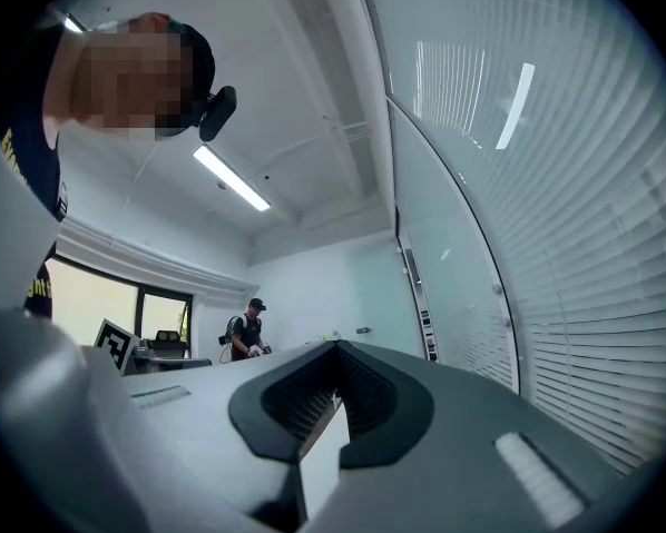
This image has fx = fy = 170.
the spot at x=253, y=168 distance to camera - 229 centimeters
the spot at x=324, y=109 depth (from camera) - 153 centimeters
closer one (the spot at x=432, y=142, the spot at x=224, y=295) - the spot at x=432, y=142
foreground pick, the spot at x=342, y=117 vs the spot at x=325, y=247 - the spot at x=342, y=117
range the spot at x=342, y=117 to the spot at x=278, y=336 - 364 centimeters
